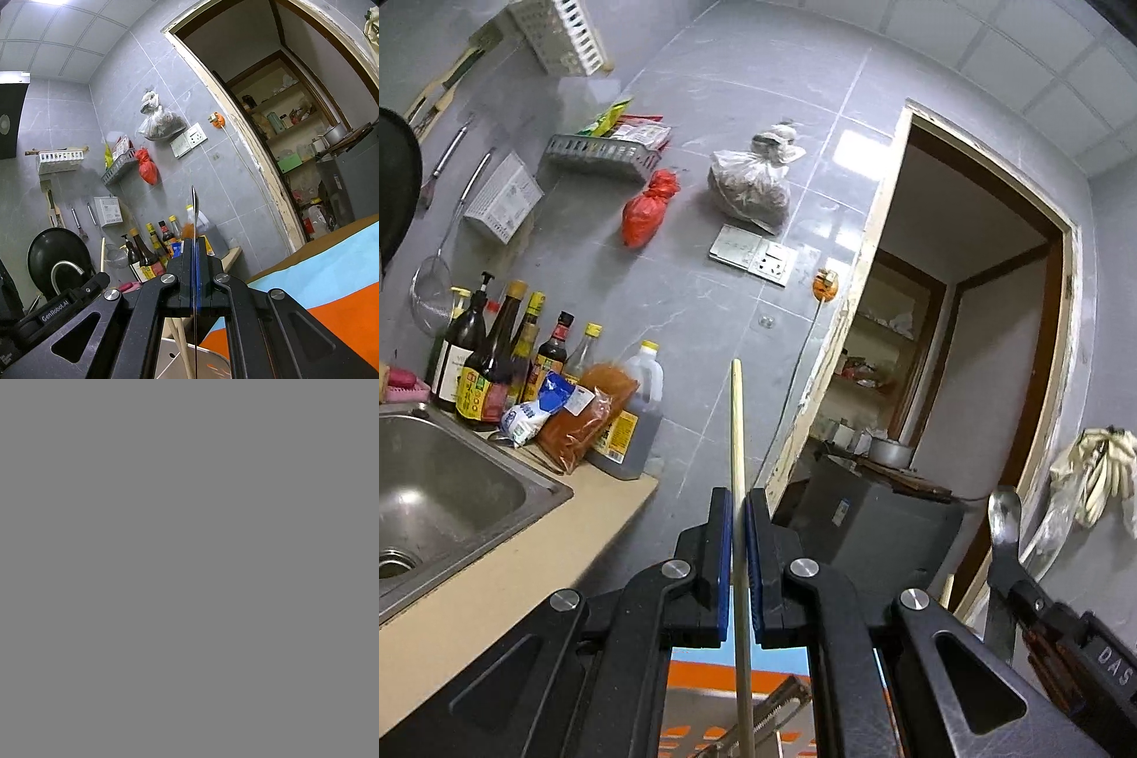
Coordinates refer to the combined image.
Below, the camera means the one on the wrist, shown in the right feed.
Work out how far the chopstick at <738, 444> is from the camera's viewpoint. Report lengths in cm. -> 13.6 cm
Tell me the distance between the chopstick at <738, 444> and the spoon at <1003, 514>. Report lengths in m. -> 0.149 m
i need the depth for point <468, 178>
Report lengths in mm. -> 419 mm
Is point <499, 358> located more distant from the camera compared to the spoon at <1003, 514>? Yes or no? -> Yes
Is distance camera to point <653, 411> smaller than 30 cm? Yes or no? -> No
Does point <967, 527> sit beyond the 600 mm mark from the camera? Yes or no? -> Yes
